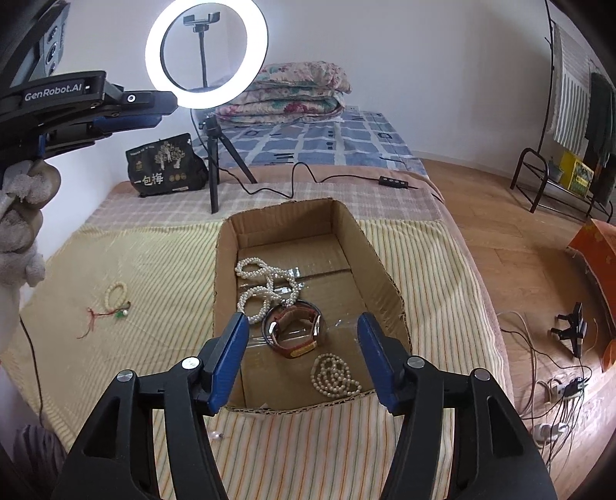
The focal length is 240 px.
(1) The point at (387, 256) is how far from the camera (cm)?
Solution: 33.2
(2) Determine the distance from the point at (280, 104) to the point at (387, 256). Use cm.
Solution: 100.2
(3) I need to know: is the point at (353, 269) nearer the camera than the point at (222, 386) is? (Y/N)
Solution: N.
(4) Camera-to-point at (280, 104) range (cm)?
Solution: 97.2
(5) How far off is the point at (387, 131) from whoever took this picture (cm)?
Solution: 93.1
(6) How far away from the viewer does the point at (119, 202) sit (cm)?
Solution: 54.4
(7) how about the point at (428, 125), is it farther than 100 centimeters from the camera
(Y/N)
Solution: Y.
